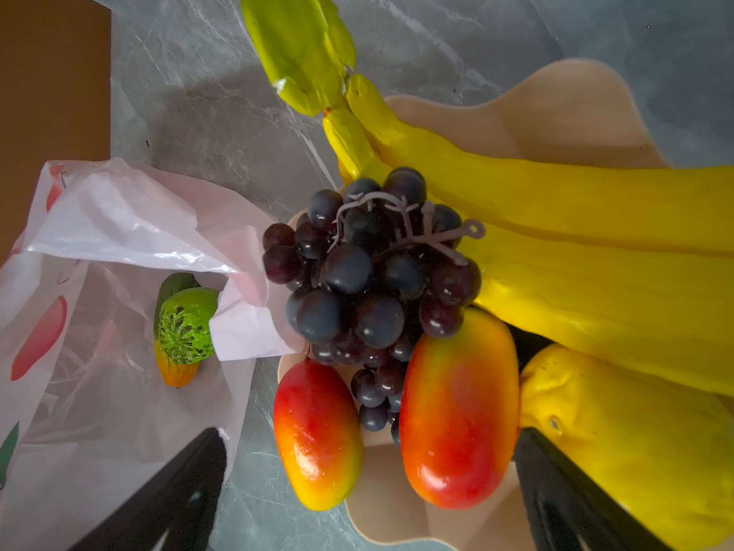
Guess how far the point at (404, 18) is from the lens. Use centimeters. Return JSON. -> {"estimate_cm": 23.2}
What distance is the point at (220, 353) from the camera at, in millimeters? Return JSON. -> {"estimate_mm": 196}
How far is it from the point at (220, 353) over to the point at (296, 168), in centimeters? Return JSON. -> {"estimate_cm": 17.4}
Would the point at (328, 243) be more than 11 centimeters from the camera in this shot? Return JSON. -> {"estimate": true}
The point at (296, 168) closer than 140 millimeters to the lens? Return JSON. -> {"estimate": false}
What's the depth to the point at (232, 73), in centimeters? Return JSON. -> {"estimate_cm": 33.7}
